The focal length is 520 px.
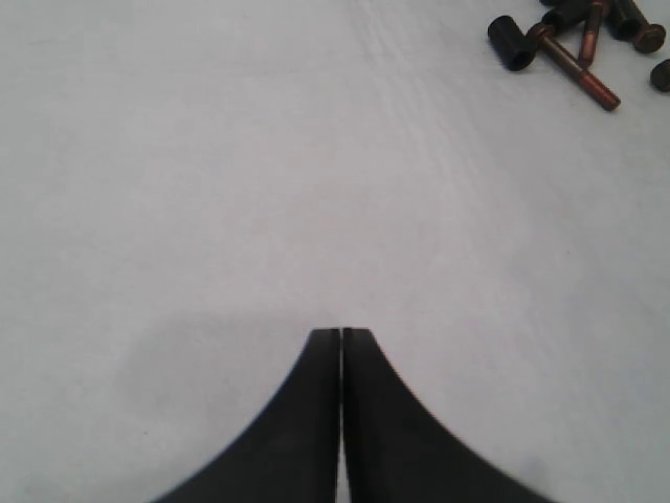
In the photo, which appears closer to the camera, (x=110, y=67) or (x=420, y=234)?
(x=420, y=234)

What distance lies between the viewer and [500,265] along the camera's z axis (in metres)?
0.247

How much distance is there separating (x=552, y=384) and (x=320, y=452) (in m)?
0.177

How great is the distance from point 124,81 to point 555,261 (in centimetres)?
25.0

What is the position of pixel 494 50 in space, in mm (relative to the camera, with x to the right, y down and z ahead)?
(104, -117, 341)

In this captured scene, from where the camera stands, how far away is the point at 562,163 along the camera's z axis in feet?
0.954

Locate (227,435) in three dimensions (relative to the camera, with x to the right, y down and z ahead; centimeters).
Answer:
(-4.0, 7.7, 19.4)

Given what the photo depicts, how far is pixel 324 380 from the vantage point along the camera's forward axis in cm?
9.1

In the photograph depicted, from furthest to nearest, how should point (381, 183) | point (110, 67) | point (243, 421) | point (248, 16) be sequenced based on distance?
point (248, 16), point (110, 67), point (381, 183), point (243, 421)

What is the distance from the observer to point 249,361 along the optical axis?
21.0 cm

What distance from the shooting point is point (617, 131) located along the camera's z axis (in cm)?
31.3

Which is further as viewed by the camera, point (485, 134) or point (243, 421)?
point (485, 134)

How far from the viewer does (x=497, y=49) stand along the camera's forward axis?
33.4cm

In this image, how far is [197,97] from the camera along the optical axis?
0.293 meters

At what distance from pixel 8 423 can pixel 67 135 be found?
143 millimetres

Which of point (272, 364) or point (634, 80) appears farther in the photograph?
point (634, 80)

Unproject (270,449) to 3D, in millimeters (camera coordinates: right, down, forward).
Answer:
(-9, 30, 71)

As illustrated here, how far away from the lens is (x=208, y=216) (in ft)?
0.813

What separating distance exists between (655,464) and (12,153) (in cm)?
31.5

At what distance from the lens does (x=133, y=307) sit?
0.217m

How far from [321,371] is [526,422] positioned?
0.146 metres

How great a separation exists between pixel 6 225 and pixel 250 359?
12.6cm

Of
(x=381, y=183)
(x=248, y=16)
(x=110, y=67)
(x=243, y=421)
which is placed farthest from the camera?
(x=248, y=16)
